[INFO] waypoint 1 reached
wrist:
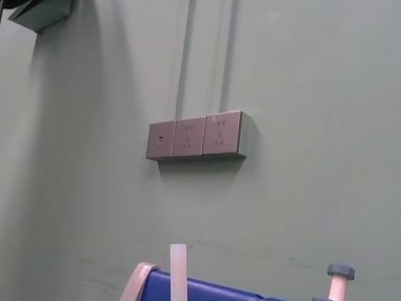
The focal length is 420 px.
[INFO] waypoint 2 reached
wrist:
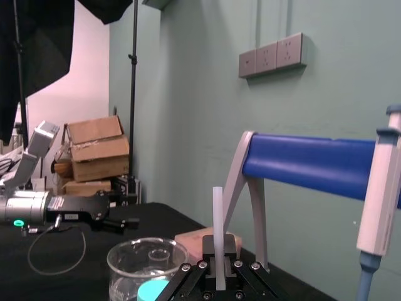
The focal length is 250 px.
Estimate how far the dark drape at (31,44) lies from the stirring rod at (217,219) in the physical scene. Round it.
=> A straight line from the stirring rod at (217,219) to the dark drape at (31,44) would be 1.4 m long.
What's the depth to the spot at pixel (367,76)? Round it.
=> Measured from the camera, the spot at pixel (367,76) is 0.6 m away.
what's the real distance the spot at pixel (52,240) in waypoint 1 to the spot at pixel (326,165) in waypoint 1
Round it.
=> The distance separating the spot at pixel (52,240) in waypoint 1 and the spot at pixel (326,165) in waypoint 1 is roughly 0.9 m.
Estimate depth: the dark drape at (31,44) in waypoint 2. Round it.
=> The camera sees the dark drape at (31,44) in waypoint 2 at a depth of 1.1 m.
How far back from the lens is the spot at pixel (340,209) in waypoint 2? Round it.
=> The spot at pixel (340,209) in waypoint 2 appears at a camera distance of 0.7 m.
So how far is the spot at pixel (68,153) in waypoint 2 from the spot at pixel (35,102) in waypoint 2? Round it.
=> As the crow flies, the spot at pixel (68,153) in waypoint 2 to the spot at pixel (35,102) in waypoint 2 is 0.7 m.
